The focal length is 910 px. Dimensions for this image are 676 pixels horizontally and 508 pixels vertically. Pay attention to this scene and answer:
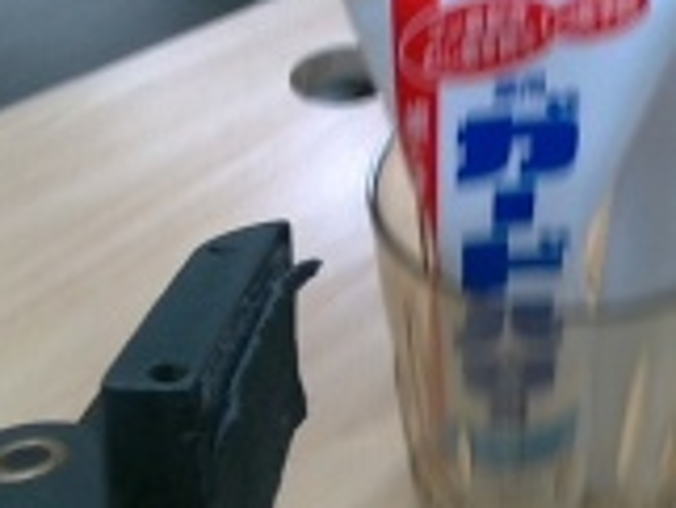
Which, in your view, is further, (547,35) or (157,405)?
(547,35)

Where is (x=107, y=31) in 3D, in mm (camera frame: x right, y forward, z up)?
(-395, 1620, 387)

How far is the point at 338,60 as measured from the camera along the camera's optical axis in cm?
42.0

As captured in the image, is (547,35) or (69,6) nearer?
(547,35)

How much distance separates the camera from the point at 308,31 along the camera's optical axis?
0.436 meters

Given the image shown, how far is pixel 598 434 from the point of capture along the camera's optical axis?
0.584 feet

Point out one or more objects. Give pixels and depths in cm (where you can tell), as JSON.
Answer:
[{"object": "glass cup", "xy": [560, 384]}, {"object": "toothpaste tube", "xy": [543, 132], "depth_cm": 14.4}]

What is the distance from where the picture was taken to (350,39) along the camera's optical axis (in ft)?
1.395

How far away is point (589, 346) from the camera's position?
16.2 centimetres

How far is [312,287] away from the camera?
305mm

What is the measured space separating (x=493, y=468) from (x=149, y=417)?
132 mm

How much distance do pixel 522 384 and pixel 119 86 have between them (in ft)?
0.959

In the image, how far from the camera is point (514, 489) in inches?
7.67

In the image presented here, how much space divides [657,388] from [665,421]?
0.012 meters

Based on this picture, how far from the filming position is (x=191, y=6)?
5.475ft

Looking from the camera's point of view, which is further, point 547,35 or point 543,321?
point 543,321

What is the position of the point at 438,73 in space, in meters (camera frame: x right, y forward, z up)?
(0.016, 0.142, 0.028)

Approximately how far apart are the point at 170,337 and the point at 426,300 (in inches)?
3.73
